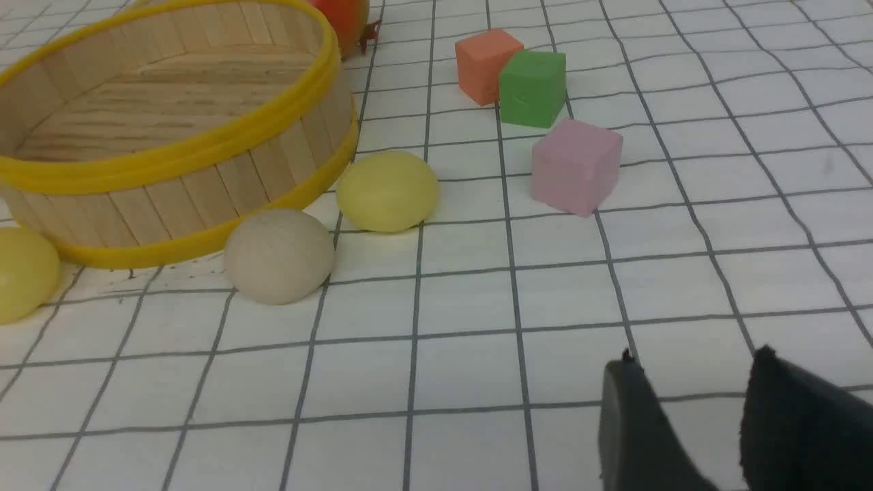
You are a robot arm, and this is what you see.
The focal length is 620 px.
Question: How far back from the lens is the beige bun at x=278, y=256 in cm?
Answer: 29.1 cm

Question: how wide would u say the yellow bun at x=388, y=191 is
I need it in cm.
Answer: 5.4 cm

Question: Quick check: the beige bun at x=278, y=256 wider than 8 cm?
Answer: No

Question: Tell me the distance from the camera to the yellow bun at x=388, y=191. I need it in cm.
Answer: 31.7 cm

